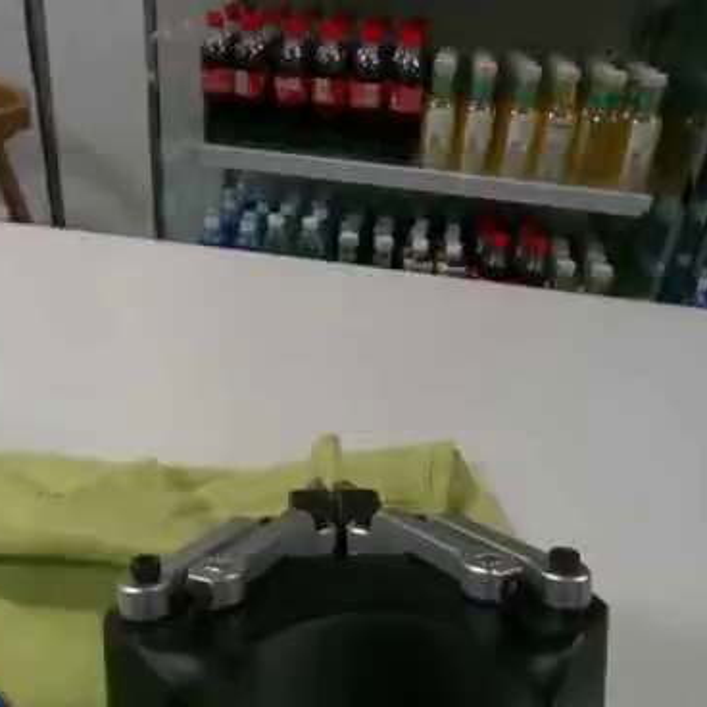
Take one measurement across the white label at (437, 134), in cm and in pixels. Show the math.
Real size ~ 10.8 cm
Edges: (433, 168), (441, 107)
Size in pixels = sqrt((441 - 433)**2 + (168 - 107)**2) = 62 px
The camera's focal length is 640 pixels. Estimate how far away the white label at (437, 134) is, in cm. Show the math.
Distance from the camera = focal length * real size / size in pixels = 640 * 10.8 / 62 = 111.5 cm
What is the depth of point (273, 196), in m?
1.489
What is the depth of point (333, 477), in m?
0.300
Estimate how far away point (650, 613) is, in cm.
25.3
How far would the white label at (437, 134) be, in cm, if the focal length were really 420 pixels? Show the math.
Distance from the camera = focal length * real size / size in pixels = 420 * 10.8 / 62 = 73.2 cm
